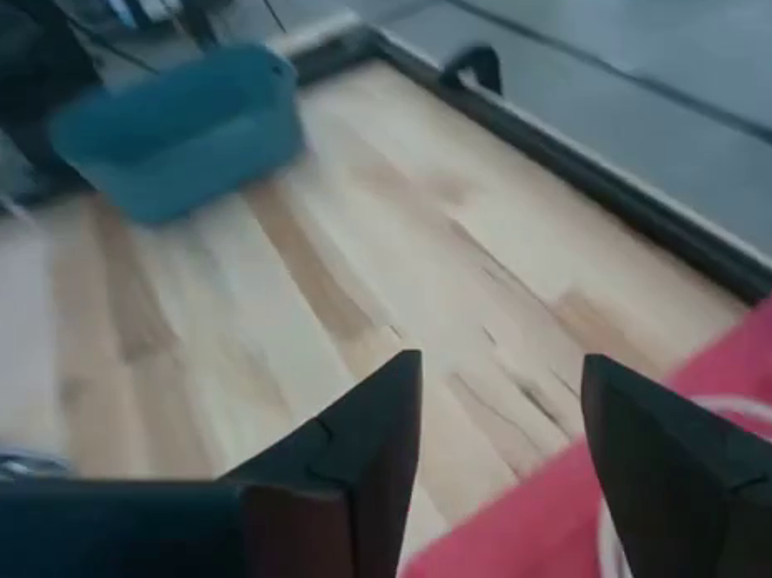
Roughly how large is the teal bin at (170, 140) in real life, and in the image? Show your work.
True size ~ 18.2 cm
Edges: (81, 175), (294, 100)
Size in pixels = sqrt((294 - 81)**2 + (175 - 100)**2) = 226 px
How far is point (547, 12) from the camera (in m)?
2.949
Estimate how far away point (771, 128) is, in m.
1.926
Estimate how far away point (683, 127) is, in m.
2.012
